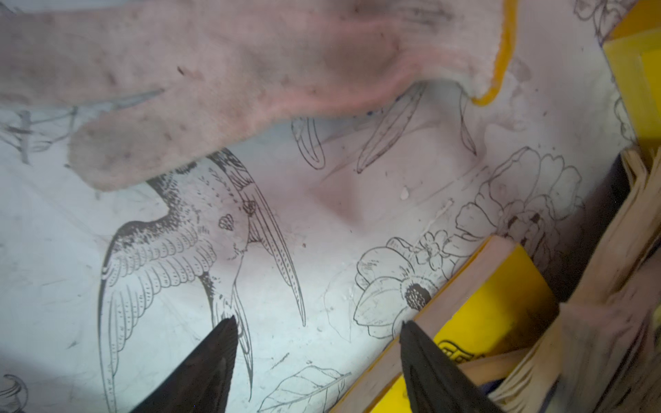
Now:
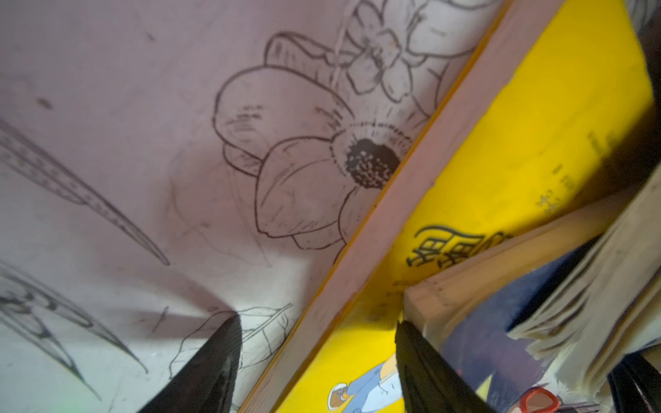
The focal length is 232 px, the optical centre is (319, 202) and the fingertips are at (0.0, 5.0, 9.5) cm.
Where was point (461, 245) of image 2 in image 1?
[460, 357]
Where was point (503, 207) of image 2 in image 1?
[484, 339]
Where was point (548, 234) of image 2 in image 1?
[499, 361]
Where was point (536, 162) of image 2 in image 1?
[501, 318]
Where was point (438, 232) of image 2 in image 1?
[450, 345]
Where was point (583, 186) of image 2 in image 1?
[526, 335]
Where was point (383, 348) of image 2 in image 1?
out of view
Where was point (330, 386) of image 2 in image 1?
out of view
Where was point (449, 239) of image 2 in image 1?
[454, 351]
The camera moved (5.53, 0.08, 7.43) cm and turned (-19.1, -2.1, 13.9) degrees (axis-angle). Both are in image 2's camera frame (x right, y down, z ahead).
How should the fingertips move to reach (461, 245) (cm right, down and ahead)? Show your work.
Same point in image 1: (460, 357)
Lens distortion: small, but non-square pixels can throw off triangulation
Depth by eye ≈ 9.4 cm
Right of the camera = (x - centre x) · depth / focal length = (461 - 319) · 9.4 / 232 = 5.8 cm
Down from the camera = (y - centre y) · depth / focal length = (245 - 202) · 9.4 / 232 = 1.7 cm
Offset = (right, down, depth) - fingertips = (5.8, 1.7, 9.4) - (0.0, 5.0, 9.5) = (5.8, -3.3, -0.1) cm
Between the fingers? no
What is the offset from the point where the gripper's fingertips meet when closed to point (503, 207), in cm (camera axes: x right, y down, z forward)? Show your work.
Same point in image 1: (484, 339)
Lens distortion: small
Without the rotation = (484, 339) rotated by (19.1, 2.1, -13.9) degrees = (497, 213)
Shift in x = 497 - 503 = -6 px, too small to triangulate
Depth by eye ≈ 9.1 cm
Right of the camera = (x - centre x) · depth / focal length = (503 - 319) · 9.1 / 232 = 7.2 cm
Down from the camera = (y - centre y) · depth / focal length = (207 - 202) · 9.1 / 232 = 0.2 cm
Offset = (right, down, depth) - fingertips = (7.2, 0.2, 9.1) - (0.0, 5.0, 9.5) = (7.2, -4.8, -0.4) cm
Between the fingers? no
